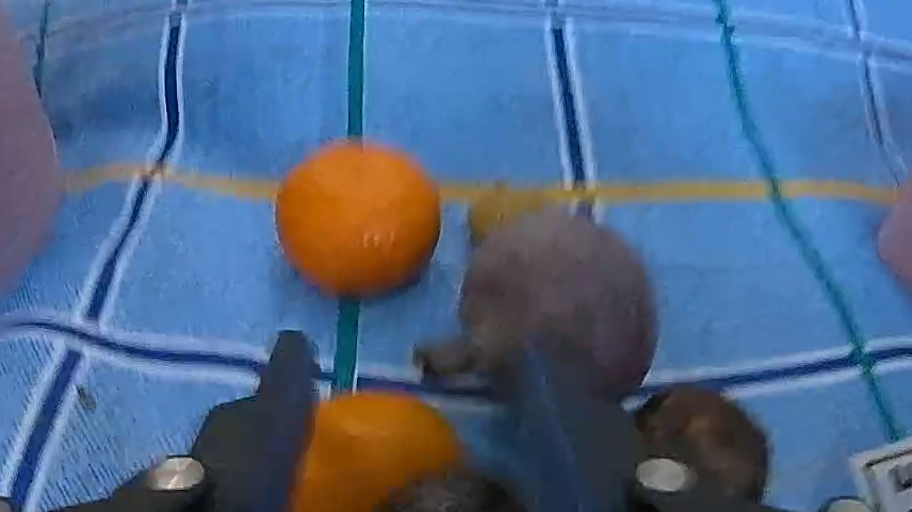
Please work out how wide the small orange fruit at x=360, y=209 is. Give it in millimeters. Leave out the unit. 46
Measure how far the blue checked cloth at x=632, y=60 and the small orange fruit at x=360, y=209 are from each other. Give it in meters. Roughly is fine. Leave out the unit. 0.13
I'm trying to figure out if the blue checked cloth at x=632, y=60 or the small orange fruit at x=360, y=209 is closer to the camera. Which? small orange fruit
